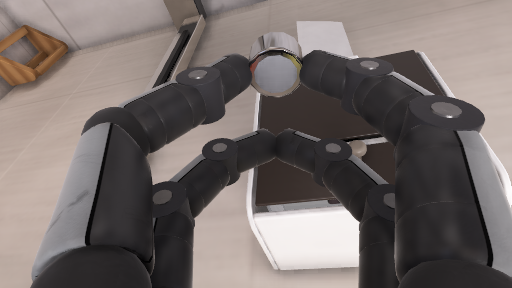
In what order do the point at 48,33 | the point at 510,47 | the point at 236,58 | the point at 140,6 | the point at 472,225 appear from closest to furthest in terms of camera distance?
the point at 472,225
the point at 236,58
the point at 510,47
the point at 140,6
the point at 48,33

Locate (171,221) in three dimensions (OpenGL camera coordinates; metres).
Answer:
(-0.028, -0.026, -0.097)

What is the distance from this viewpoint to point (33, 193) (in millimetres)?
571

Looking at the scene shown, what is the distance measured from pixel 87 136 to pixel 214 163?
5.5cm

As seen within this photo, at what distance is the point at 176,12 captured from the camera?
0.954m

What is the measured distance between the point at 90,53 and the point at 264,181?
3.600ft

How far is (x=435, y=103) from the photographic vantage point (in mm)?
77

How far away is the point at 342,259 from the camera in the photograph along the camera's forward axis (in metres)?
0.305

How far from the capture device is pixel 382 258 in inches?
3.26

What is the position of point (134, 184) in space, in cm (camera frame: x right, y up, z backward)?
(-2.7, -0.9, -6.3)

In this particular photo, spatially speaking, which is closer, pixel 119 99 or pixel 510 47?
pixel 510 47

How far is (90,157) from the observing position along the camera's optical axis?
65 millimetres

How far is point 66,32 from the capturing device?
1.104 metres

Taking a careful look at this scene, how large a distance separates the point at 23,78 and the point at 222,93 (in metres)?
1.211

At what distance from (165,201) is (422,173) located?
0.081m

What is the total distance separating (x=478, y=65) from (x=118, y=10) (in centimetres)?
108.2

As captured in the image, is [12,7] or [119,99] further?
[12,7]

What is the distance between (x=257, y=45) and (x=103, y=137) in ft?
0.236

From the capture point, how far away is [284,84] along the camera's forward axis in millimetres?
122

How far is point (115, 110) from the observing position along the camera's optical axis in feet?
0.274

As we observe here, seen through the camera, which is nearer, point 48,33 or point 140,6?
point 140,6

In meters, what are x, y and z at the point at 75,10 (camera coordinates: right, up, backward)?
(-0.652, 0.483, -1.041)

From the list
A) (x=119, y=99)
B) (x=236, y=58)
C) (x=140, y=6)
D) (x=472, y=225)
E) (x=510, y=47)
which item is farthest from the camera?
(x=140, y=6)
